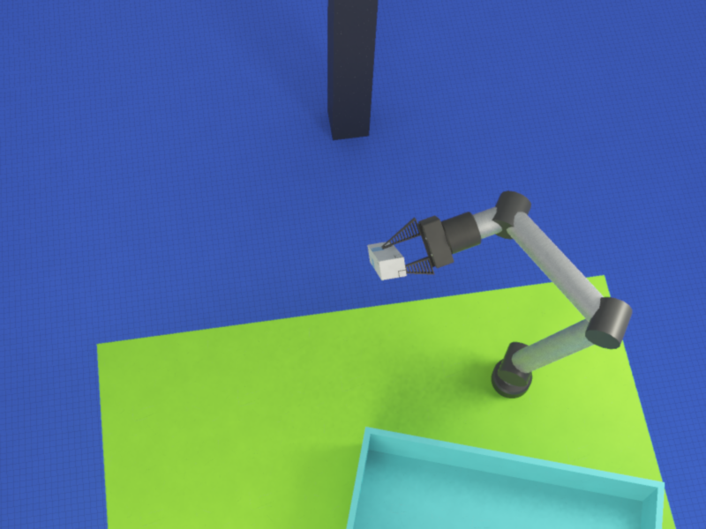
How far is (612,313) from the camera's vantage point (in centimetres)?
190.3

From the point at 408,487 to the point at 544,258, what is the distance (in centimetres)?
57.7

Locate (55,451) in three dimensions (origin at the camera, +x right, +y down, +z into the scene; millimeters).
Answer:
(-813, 512, 2955)

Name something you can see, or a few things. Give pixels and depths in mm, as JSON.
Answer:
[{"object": "box", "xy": [386, 261], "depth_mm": 1998}]

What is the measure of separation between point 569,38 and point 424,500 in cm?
193.1

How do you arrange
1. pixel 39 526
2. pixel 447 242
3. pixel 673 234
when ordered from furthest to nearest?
pixel 673 234 → pixel 39 526 → pixel 447 242

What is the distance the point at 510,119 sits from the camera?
3.45 metres

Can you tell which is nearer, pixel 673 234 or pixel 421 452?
pixel 421 452

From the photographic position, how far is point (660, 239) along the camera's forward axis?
327.9cm

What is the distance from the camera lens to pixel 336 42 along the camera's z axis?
9.677 ft

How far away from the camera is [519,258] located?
3.24 metres

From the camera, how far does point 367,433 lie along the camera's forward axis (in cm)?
216.6

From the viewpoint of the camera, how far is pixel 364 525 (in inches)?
86.74

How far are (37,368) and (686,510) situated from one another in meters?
1.83

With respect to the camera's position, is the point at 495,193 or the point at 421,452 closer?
the point at 421,452

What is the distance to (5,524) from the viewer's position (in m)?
2.87

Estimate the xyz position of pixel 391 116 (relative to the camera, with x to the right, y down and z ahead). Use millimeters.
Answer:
(122, -471, 3447)

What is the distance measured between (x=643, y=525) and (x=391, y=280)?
1215 millimetres
